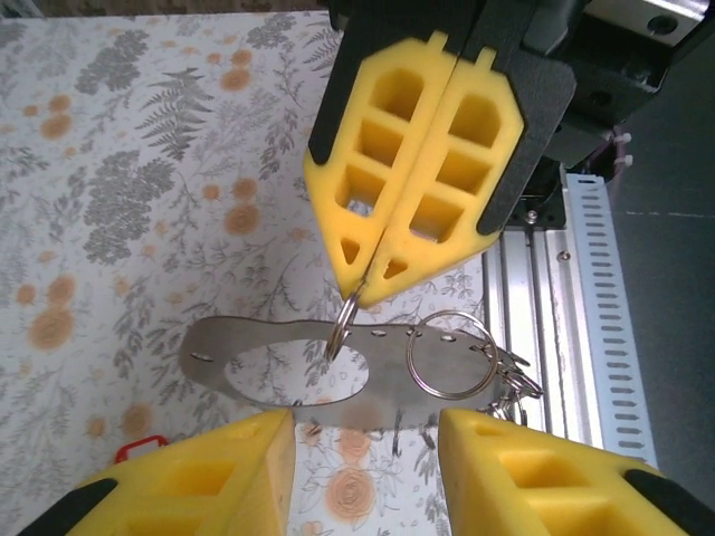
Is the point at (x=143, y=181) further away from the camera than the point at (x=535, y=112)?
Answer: yes
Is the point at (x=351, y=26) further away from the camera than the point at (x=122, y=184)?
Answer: no
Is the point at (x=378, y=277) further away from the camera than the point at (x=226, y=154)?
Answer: no
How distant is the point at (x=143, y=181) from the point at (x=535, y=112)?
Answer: 51.2 centimetres
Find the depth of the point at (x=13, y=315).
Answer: 44.9 centimetres
